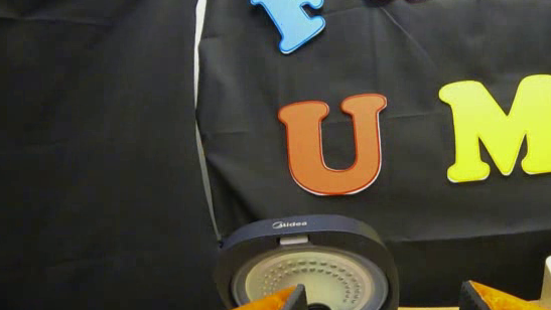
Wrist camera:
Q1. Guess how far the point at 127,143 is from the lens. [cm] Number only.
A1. 85.5

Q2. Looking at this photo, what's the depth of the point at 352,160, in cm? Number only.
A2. 83.4

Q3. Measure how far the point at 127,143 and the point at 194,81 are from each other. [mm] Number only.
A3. 355

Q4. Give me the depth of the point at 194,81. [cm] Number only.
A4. 107.0

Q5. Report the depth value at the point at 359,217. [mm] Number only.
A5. 807

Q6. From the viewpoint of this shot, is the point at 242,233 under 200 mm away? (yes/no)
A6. No.

